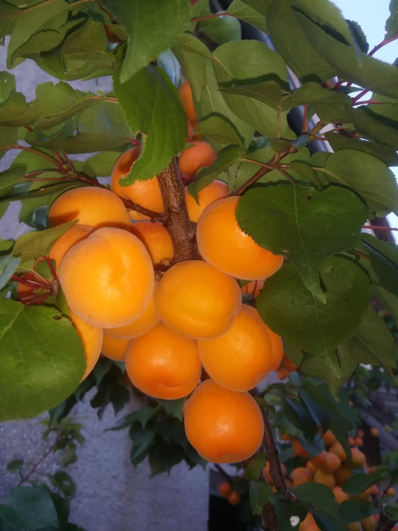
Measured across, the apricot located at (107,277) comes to 2 inches.
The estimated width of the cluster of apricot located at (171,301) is 5 inches.
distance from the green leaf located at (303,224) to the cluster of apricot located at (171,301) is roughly 3 inches
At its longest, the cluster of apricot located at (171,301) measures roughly 7 inches.
